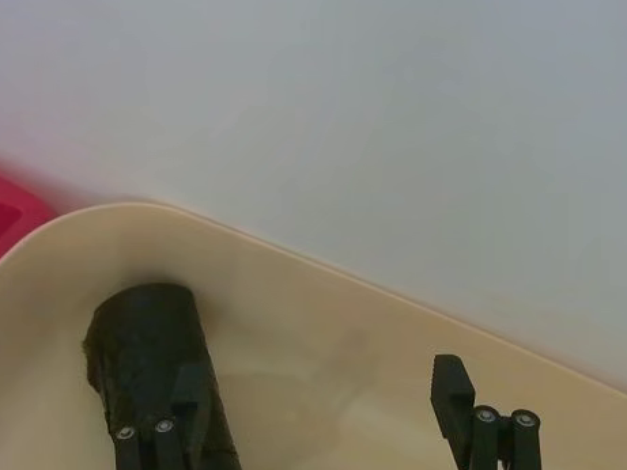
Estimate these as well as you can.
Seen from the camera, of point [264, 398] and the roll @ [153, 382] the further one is point [264, 398].
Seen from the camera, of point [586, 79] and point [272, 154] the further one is point [272, 154].
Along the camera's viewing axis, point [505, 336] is 22.6 cm out.
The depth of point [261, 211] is 22.2 cm.
